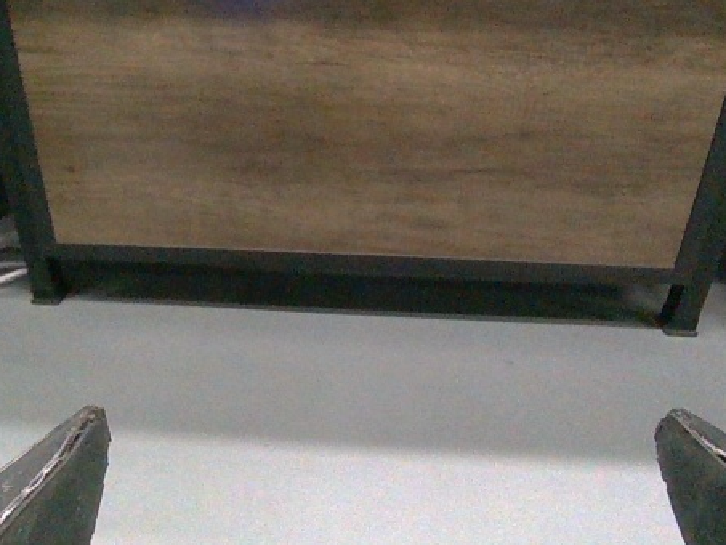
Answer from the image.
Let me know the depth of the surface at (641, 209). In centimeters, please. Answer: About 95.6 cm from the camera.
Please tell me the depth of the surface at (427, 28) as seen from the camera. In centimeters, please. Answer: The surface at (427, 28) sits about 83.9 cm away.
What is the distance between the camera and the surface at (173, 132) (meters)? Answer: It's 0.920 m away.
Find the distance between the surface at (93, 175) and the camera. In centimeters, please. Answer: Approximately 96.1 cm.
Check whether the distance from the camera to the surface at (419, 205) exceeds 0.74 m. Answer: Yes
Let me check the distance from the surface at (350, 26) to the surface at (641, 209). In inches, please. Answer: roughly 19.5 in
